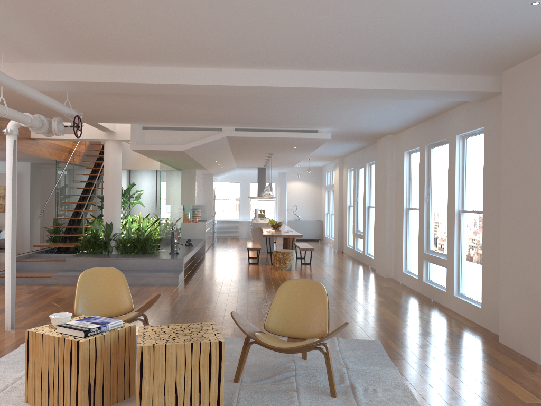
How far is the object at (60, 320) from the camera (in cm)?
333.2
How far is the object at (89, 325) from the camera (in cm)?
326.0
